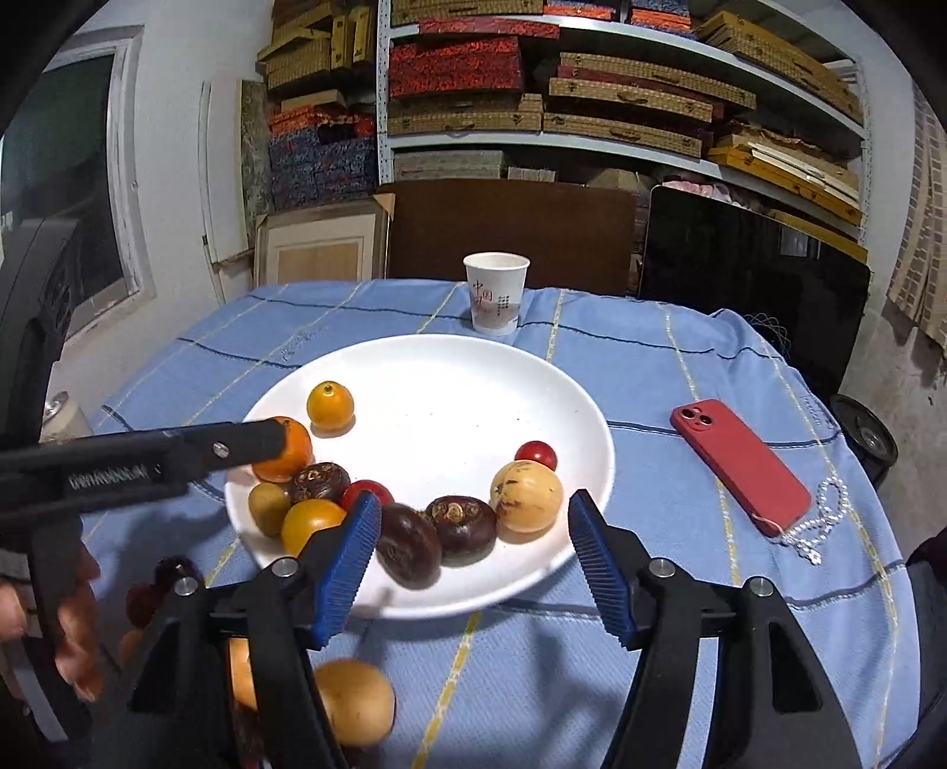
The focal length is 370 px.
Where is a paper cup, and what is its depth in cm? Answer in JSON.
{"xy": [496, 293], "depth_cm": 37.8}
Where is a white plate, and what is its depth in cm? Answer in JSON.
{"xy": [450, 378], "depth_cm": 31.6}
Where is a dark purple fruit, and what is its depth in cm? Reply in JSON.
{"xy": [408, 543], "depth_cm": 15.5}
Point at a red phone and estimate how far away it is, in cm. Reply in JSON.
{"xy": [740, 467], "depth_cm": 23.1}
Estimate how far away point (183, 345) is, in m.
0.394
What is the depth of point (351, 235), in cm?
116.0
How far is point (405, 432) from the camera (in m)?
0.270
